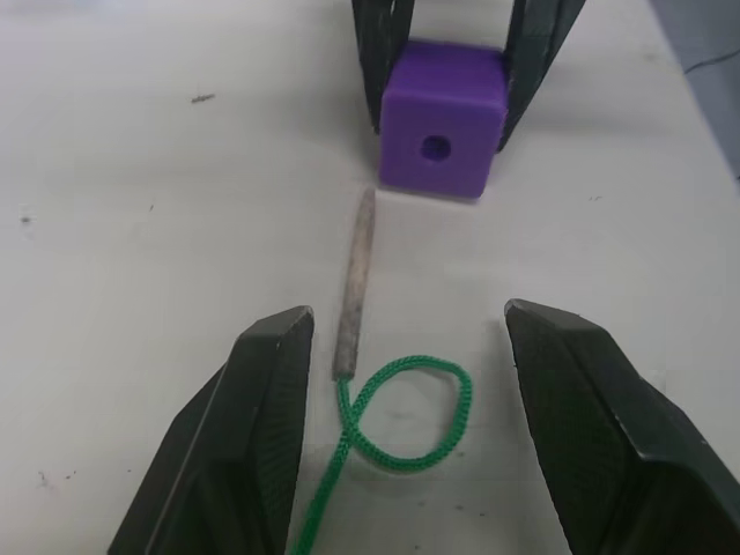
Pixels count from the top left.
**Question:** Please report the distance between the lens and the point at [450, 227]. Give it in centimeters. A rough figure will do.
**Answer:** Estimated at 12 centimeters.

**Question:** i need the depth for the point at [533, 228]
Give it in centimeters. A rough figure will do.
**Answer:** About 12 centimeters.

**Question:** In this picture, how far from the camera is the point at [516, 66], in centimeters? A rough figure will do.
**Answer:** It's roughly 11 centimeters from the lens.

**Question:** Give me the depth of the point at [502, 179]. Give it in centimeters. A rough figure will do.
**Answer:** Its depth is about 13 centimeters.

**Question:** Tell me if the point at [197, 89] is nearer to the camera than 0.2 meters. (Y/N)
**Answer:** Y

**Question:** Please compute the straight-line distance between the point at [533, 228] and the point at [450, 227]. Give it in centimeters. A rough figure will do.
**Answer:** I get 2 centimeters.

